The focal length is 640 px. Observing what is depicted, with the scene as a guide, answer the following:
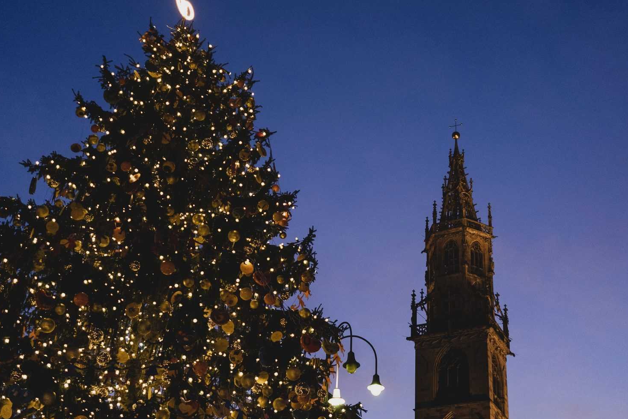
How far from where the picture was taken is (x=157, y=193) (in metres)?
9.64

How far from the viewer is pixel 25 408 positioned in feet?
26.9

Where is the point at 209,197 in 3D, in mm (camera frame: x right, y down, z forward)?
(-1644, -184, 10039)

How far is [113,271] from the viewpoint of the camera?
9004 millimetres

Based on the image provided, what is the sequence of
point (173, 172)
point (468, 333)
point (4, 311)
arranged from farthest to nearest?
point (468, 333), point (173, 172), point (4, 311)

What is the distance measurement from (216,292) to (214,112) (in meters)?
3.33

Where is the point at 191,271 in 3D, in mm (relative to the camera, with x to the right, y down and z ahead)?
(-1791, 906, 9369)

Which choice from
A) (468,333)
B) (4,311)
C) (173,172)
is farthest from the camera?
(468,333)

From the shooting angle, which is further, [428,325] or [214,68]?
[428,325]

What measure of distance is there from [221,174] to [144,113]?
5.12 ft

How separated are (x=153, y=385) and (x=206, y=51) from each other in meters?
5.93

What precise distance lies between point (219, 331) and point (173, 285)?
1363mm

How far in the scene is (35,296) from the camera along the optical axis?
8.15 meters

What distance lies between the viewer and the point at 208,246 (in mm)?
9658

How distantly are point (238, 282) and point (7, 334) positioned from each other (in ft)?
10.2

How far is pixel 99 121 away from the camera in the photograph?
10.3m

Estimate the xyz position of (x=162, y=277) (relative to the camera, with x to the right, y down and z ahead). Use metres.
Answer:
(-2.15, 0.97, 9.13)

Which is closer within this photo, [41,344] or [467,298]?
[41,344]

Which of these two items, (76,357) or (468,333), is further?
(468,333)

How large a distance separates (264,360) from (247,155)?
3.54 meters

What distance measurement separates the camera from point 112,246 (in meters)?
9.32

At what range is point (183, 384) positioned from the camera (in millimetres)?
8505

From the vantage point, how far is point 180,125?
10.4 m
